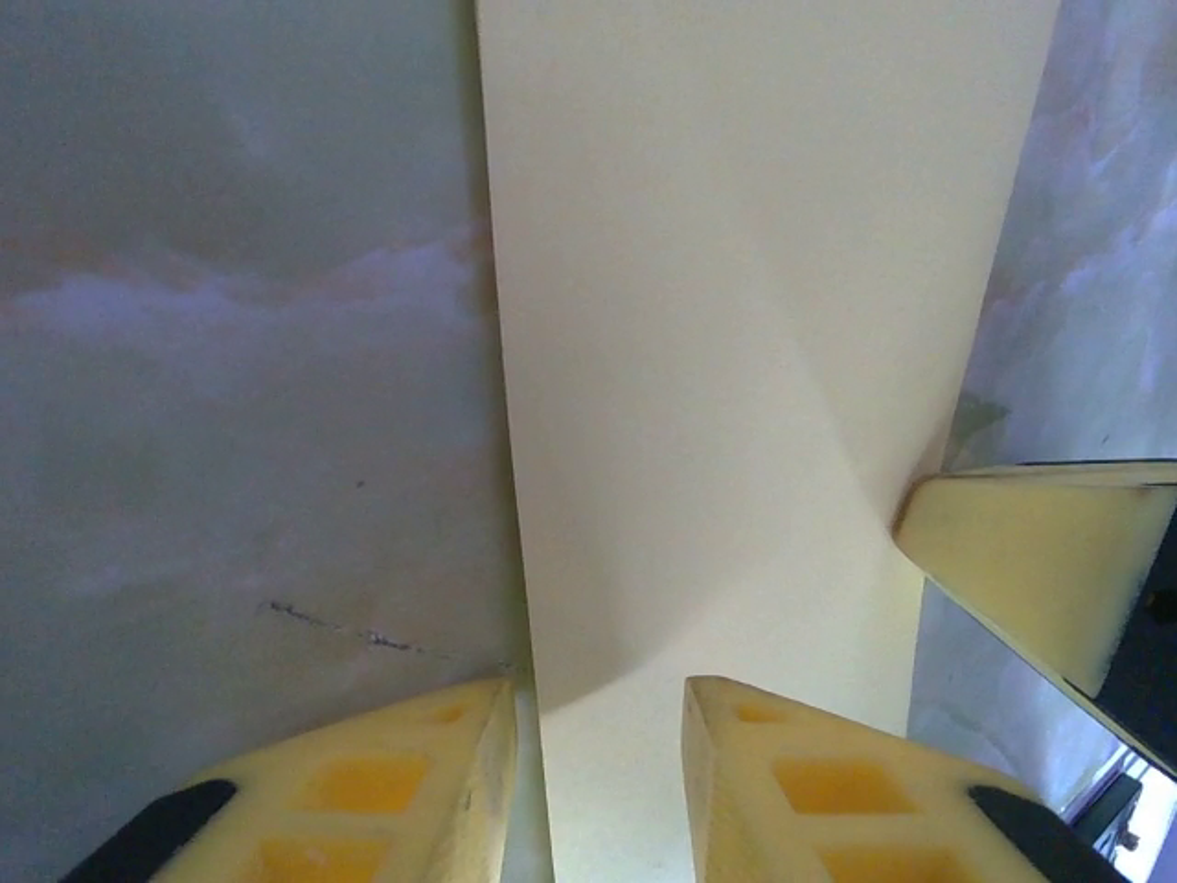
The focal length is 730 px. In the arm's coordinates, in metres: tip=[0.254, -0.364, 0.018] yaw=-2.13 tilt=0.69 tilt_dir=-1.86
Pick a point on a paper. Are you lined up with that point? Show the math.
Paper: pixel (736, 332)
Where the gripper would land if it went straight down: (577, 650)
Error right in the picture ~ 0.026 m
Error up in the picture ~ 0.041 m
Picture right, in the arm's axes = (cos(yaw), sin(yaw)) = (cos(-2.13), sin(-2.13)) = (-0.531, -0.848)
Picture up, in the arm's axes = (-sin(yaw), cos(yaw)) = (0.848, -0.531)
Move = error right * picture right + error up * picture up = 0.026 * (-0.531, -0.848) + 0.041 * (0.848, -0.531) = (0.021, -0.044) m
New position = tip + move = (0.254, -0.364) + (0.021, -0.044) = (0.275, -0.408) m
Distance to move = sqrt(0.021**2 + (-0.044)**2) = 0.049 m
Lined up (within 0.02 m)? 0.049 >= 0.02, so no
